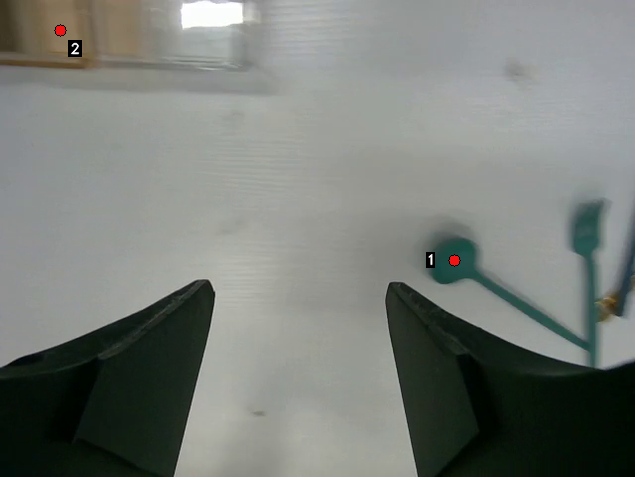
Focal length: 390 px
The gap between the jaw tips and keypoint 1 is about 0.185 meters.
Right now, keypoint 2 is 0.255 meters from the gripper tips.
